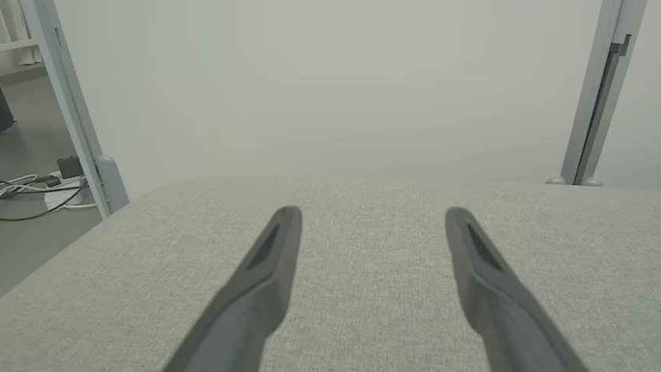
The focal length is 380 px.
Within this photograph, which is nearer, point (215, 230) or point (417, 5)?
point (215, 230)

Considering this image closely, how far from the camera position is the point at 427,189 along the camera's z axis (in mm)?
429

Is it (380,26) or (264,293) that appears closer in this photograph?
(264,293)

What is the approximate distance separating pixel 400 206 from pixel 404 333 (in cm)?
17.2

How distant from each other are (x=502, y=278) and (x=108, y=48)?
0.920 m

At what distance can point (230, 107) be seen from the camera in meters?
0.804

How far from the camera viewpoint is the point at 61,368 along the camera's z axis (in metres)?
0.251

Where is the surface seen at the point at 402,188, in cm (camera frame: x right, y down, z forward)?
(8.5, 0.3, 43.8)

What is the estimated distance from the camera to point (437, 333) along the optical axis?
236 mm

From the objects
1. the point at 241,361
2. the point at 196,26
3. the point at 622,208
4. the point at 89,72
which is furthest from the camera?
the point at 89,72

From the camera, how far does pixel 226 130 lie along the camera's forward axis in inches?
32.73

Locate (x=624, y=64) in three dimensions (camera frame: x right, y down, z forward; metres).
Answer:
(0.501, -0.210, 0.583)

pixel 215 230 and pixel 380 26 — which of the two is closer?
pixel 215 230

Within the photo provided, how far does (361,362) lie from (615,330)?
16.6cm

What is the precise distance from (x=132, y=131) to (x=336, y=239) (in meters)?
0.724

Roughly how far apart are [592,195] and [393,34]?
42.8 centimetres

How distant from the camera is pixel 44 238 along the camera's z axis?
3.742 ft

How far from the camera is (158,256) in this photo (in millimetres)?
350

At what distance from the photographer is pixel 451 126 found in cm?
70.5

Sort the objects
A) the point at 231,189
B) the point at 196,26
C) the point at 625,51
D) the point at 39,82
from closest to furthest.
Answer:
the point at 231,189 → the point at 625,51 → the point at 196,26 → the point at 39,82

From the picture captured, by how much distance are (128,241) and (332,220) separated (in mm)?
191

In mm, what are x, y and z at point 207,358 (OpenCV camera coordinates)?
(-21, 30, 68)

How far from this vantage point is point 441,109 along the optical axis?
0.696 metres
